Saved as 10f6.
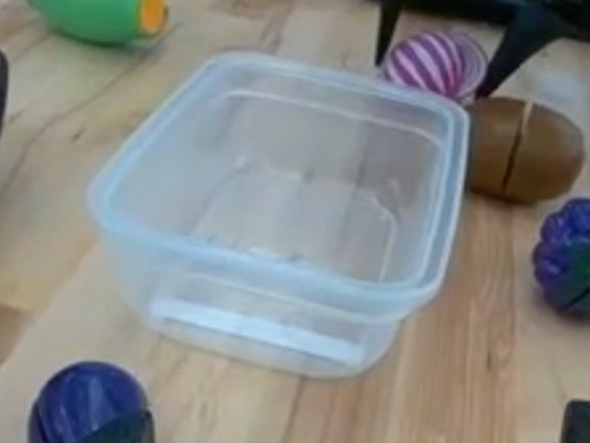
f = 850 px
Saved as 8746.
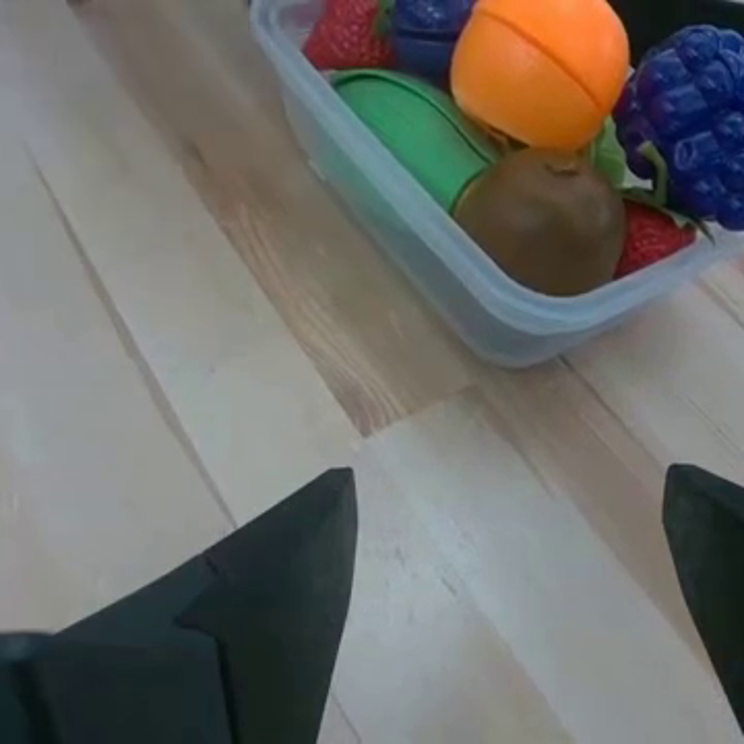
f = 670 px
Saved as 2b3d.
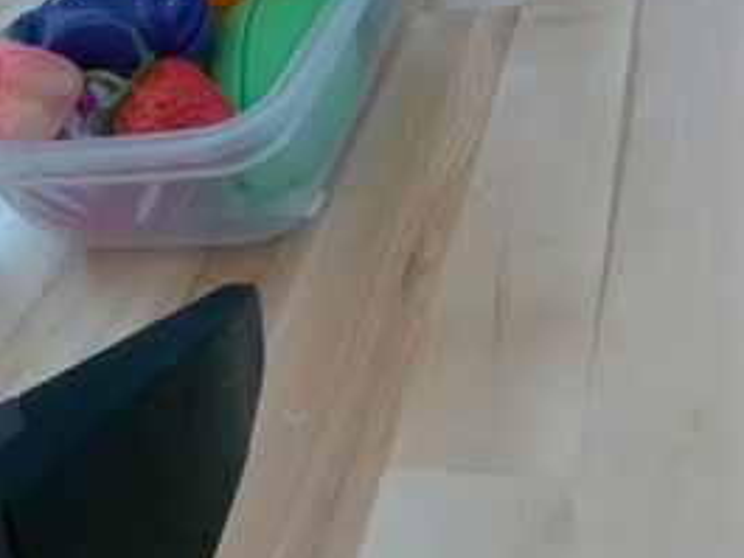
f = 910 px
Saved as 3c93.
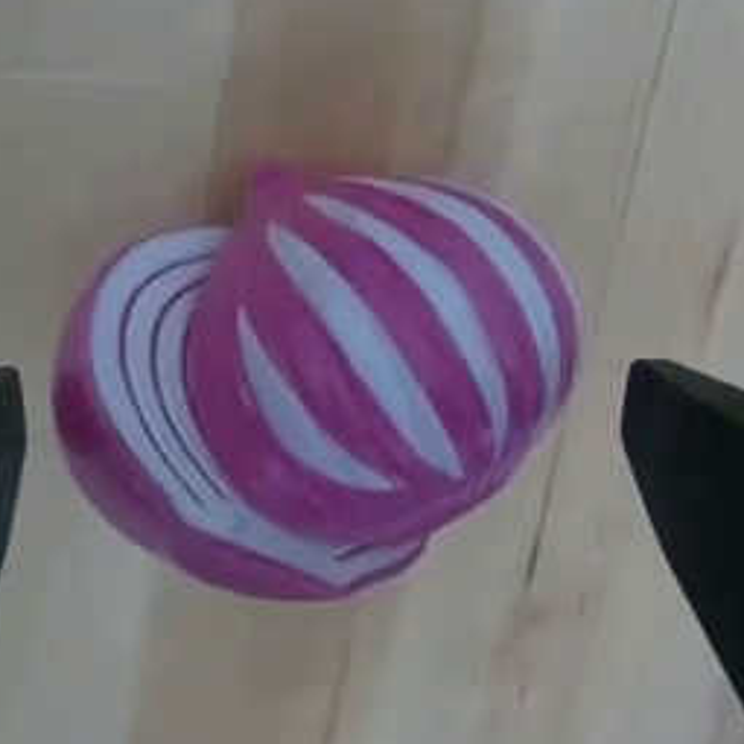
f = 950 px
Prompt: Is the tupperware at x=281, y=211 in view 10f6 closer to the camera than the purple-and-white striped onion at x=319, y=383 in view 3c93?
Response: nope

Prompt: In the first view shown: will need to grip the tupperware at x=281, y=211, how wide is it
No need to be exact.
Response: roughly 12 cm

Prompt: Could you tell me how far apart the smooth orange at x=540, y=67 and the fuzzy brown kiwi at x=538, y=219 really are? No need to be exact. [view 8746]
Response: roughly 4 cm

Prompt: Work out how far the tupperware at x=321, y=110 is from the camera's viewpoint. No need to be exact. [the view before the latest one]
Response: roughly 27 cm

